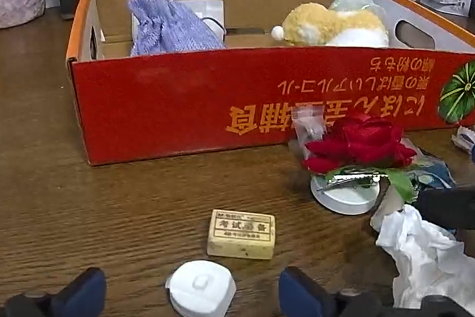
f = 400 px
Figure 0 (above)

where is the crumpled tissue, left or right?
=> right
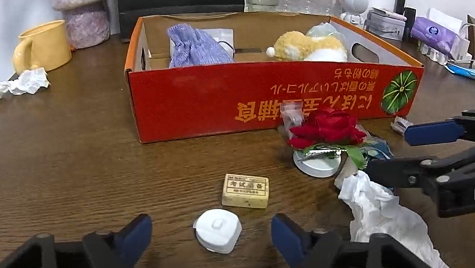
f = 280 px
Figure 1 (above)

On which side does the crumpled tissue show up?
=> right
